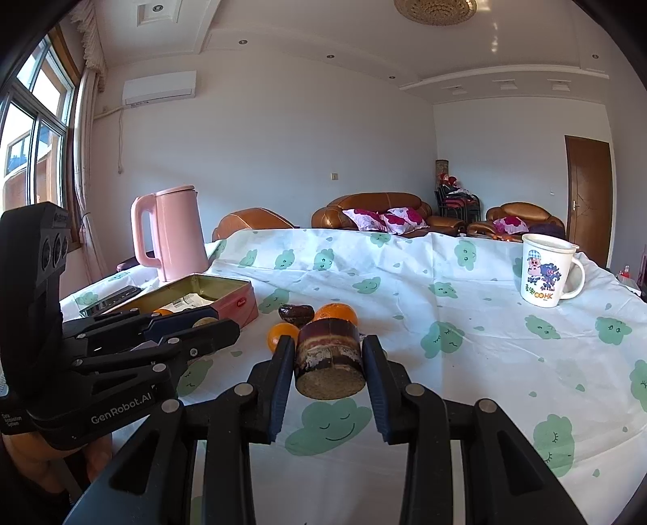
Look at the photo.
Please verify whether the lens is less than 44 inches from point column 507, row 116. Nope.
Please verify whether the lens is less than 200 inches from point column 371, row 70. Yep.
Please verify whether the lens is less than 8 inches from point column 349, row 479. Yep.
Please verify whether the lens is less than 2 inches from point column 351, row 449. Nope.
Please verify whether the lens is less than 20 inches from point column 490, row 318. Yep.
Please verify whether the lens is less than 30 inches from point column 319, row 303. Yep.
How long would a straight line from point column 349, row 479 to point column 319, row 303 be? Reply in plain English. About 9.9 inches apart.
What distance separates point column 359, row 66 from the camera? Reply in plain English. Estimated at 100.9 inches.
